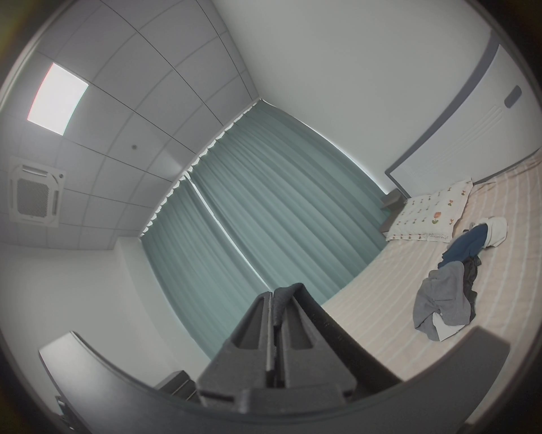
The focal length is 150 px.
<question>I need the actual distance from the point at (238, 125) to the point at (246, 302), not the on-screen one. Give it in centimetres. Roughly is fine. Number only.</question>
<answer>246</answer>
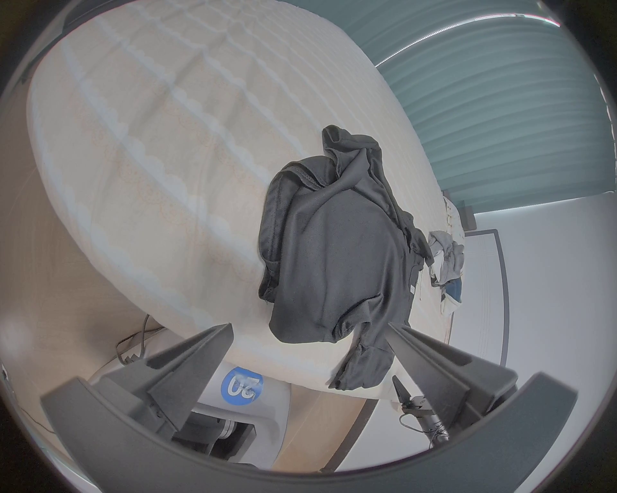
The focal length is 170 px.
<question>I need the actual distance from the point at (419, 211) to the point at (379, 378), not the on-screen one. Give it in centimetres. Roughly is fine. Number only.</question>
<answer>54</answer>
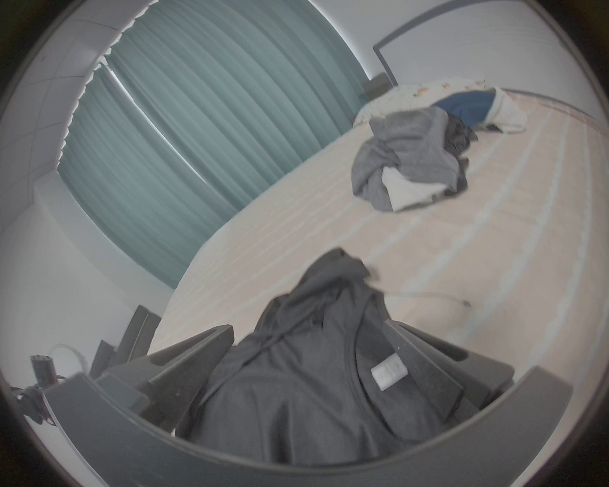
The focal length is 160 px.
<question>I need the actual distance from the point at (447, 246) to the point at (183, 188), not the on-screen one. Give it in centimetres. Roughly is fine. Number only.</question>
<answer>180</answer>
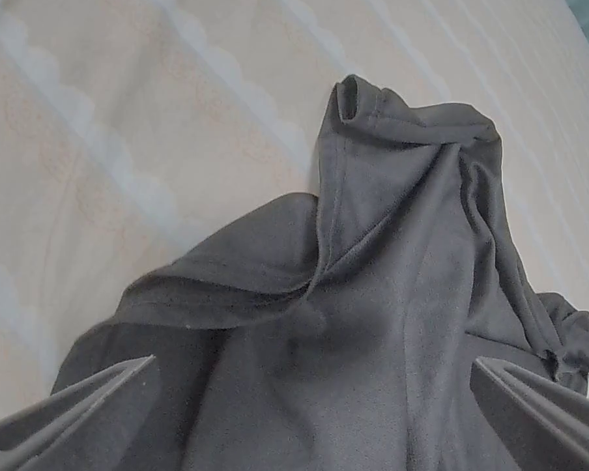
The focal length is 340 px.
<question>I need the actual distance from the point at (420, 212) to the point at (165, 457), not the on-screen one. Give it in centimetres. Roughly is fine. Number only.</question>
<answer>18</answer>
